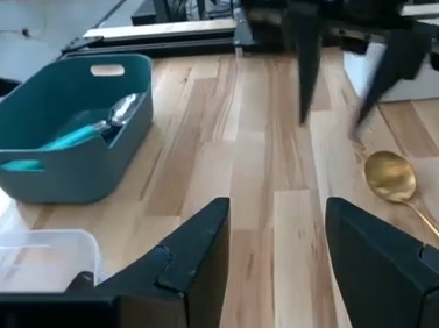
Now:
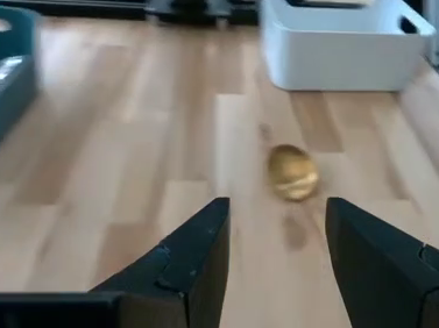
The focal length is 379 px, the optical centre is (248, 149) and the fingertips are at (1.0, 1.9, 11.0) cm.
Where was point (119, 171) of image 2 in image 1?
[229, 185]
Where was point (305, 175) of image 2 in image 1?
[404, 179]
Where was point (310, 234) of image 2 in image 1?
[416, 233]
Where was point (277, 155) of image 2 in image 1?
[373, 162]
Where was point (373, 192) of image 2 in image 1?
out of view
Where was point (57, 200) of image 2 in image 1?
[180, 212]
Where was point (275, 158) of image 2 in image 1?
[371, 165]
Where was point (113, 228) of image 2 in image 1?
[233, 234]
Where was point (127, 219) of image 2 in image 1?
[243, 225]
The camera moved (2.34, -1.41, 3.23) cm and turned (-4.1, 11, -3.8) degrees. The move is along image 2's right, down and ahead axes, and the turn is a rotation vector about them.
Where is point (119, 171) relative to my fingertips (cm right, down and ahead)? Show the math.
In image 1: (229, 185)
Lens distortion: small
Corrected for the turn = (229, 185) rotated by (4.1, -11, 3.8) degrees = (153, 155)
Parallax in x = 153 − 119 = 34 px
Pixels from centre = 153 − 248 = -95 px
Depth = (focal length × move right − pixels from centre × move ahead) / parallax = (379 × 2.34 − (-95) × 3.23) / 34 = (886.86 − (-306.85)) / 34 = 1193.71 / 34 = 35.1 cm
Right of the camera = (x − centre x) × depth / focal length = (119 − 248) × 35.1 / 379 = -11.9 cm
Down from the camera = (y − centre y) × depth / focal length = (171 − 149) × 35.1 / 379 = 2.0 cm
From the fingertips = (right, down, depth) − fingertips = (-11.9, 2.0, 35.1) − (1.0, 1.9, 11.0) = (-12.9, 0.1, 24.1) cm
If I closed now, would that point be between the fingertips? no
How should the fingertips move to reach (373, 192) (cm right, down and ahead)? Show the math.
In image 1: out of view, so can't triangulate
Depth ≈ 35.0 cm
Right of the camera = (x − centre x) × depth / focal length = (373 − 248) × 35.0 / 379 = 11.5 cm
Down from the camera = (y − centre y) × depth / focal length = (192 − 149) × 35.0 / 379 = 4.0 cm
From the fingertips = (right, down, depth) − fingertips = (11.5, 4.0, 35.0) − (1.0, 1.9, 11.0) = (10.5, 2.1, 24.0) cm
If I closed now, would that point be between the fingertips? no
